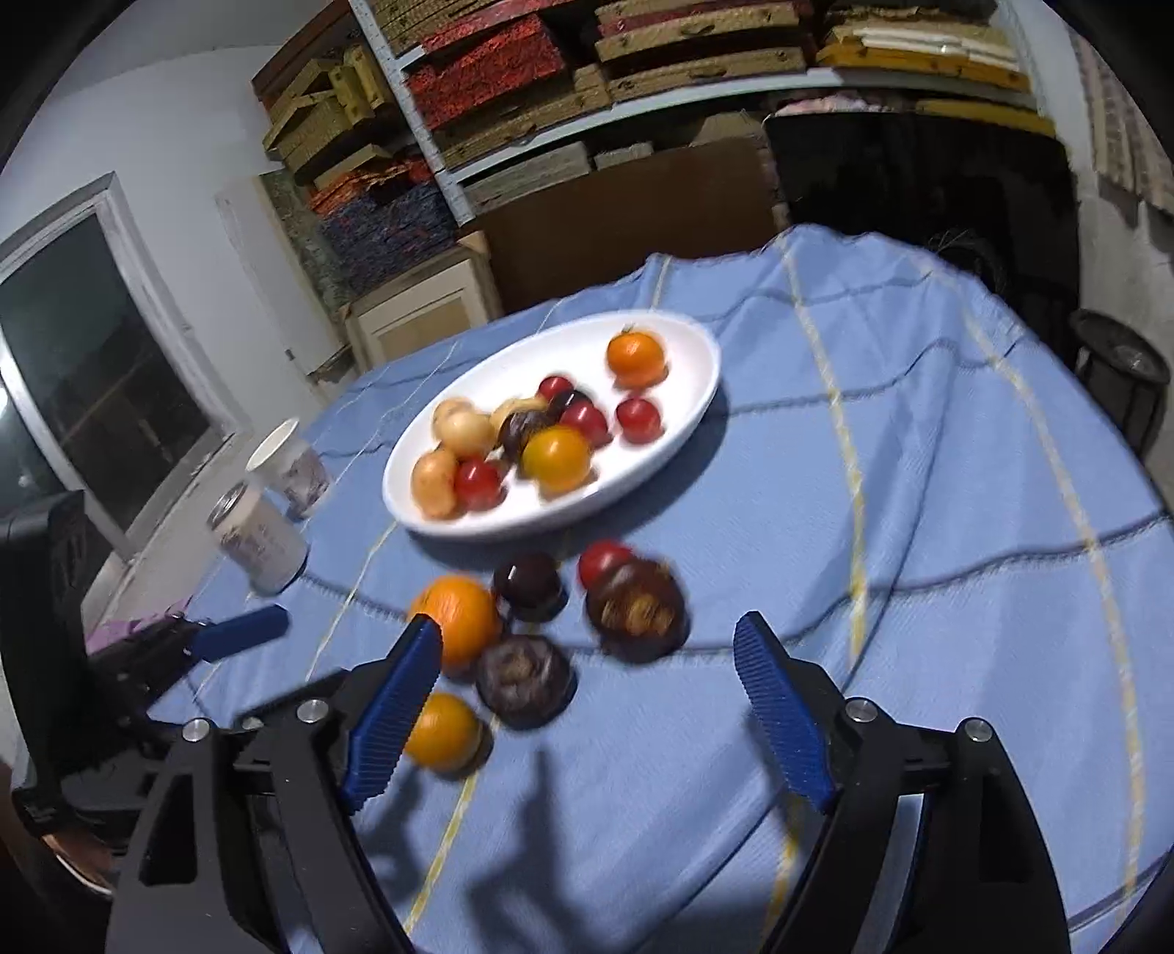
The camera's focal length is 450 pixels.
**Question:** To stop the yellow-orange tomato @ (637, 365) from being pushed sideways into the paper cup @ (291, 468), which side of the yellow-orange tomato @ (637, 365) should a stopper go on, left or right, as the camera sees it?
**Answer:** Left

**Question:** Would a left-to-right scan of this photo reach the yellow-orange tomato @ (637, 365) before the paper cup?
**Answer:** No

